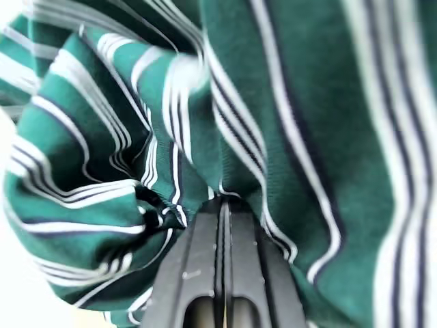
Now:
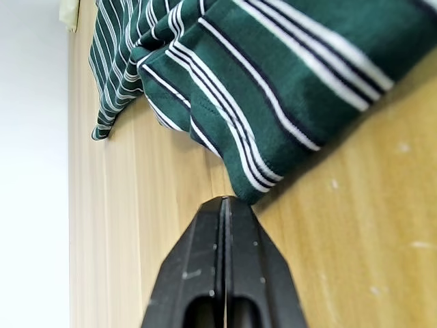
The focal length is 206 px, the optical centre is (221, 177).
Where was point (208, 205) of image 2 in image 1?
on the gripper
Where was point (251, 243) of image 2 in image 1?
on the gripper
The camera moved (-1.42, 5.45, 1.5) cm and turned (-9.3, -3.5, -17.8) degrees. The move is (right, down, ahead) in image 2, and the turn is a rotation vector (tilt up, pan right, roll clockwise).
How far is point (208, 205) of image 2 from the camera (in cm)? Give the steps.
In image 1: it moves with the camera, so can't triangulate
Estimated depth ~ 7.6 cm
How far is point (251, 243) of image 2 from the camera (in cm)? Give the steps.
In image 1: it moves with the camera, so can't triangulate
Estimated depth ~ 6.2 cm
